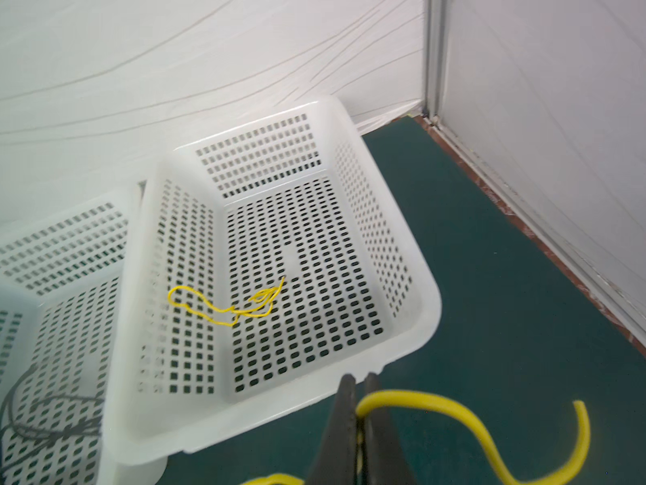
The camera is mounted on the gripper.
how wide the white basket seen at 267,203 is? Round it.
about 26 cm
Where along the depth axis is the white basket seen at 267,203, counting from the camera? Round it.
about 43 cm
